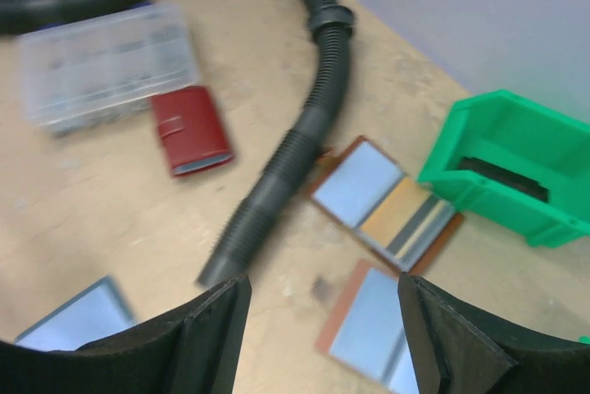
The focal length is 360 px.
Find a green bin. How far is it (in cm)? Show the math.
Pixel: (502, 130)
Edge pixels: (506, 227), (554, 111)
Size in pixels = √((554 - 506)² + (227 - 111)²) = 126 px
Real size ≈ 13.3 cm
Depth = focal length × real size / size in pixels = 360 × 13.3 / 126 = 38.0 cm
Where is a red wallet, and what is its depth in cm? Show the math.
Pixel: (188, 122)
Edge pixels: (178, 90), (204, 169)
Size in pixels = √((204 - 178)² + (169 - 90)²) = 83 px
Real size ≈ 10.3 cm
Depth = focal length × real size / size in pixels = 360 × 10.3 / 83 = 44.7 cm
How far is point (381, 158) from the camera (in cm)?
42.5
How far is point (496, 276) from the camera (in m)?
0.391
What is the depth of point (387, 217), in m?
0.396
